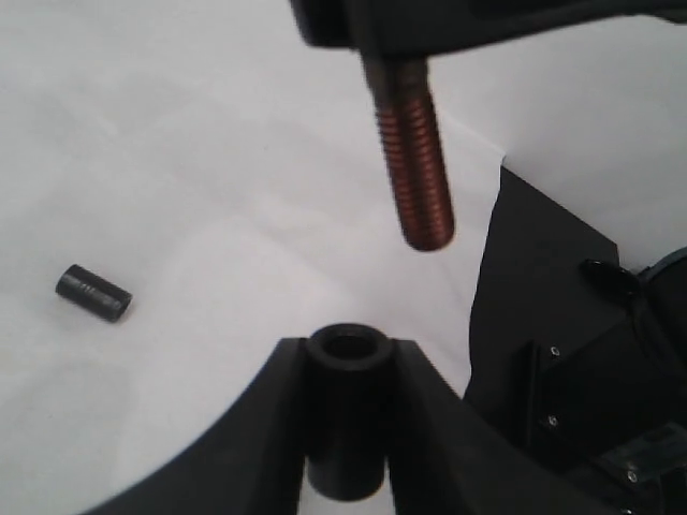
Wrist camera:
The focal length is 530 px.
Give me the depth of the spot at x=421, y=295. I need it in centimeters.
40.3 centimeters

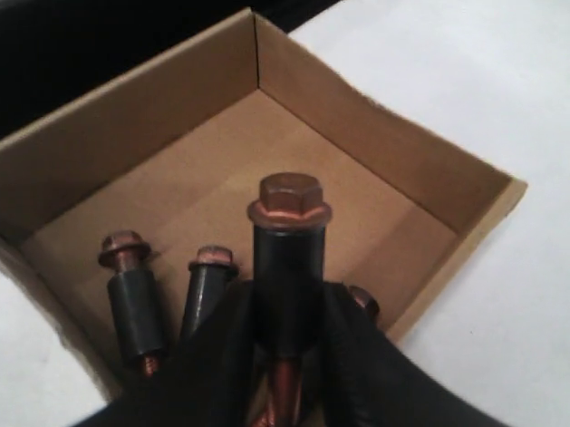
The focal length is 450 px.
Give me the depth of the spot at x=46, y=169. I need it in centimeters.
17.5 centimeters

